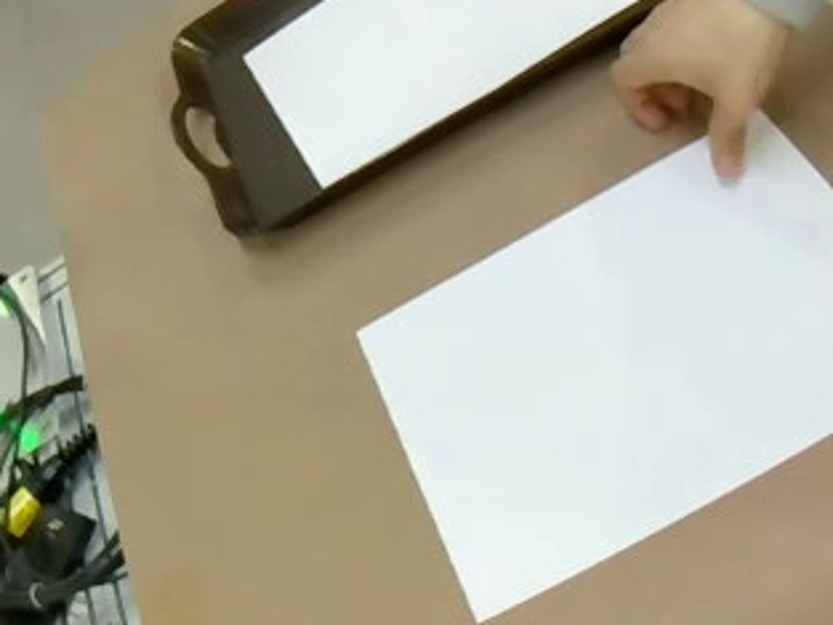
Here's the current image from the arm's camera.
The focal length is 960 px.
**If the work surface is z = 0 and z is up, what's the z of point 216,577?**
It's 0.000m up.

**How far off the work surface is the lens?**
It's 0.468m up.

